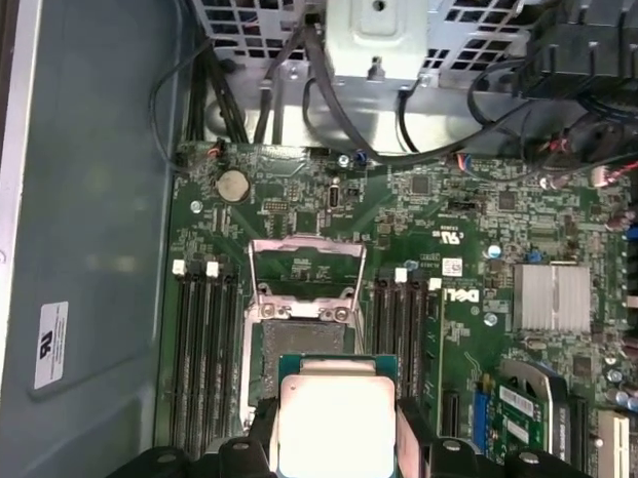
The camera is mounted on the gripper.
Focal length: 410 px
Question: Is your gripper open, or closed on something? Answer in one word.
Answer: Closed

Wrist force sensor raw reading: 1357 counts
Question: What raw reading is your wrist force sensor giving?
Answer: The wrist force sensor is reading 1357 counts.

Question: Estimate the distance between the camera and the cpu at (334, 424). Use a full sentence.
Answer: Along the camera's viewing axis, the cpu at (334, 424) is 14.7 centimeters out.

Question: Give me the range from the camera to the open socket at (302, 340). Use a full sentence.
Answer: From the viewpoint of this photo, the open socket at (302, 340) is 25.7 centimeters away.

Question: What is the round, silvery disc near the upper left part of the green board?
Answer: It is a coin cell battery.

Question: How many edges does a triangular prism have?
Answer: Nine edges

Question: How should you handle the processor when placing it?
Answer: Hold it by its edges, line it up with the socket, and lower it gently without touching the contacts.

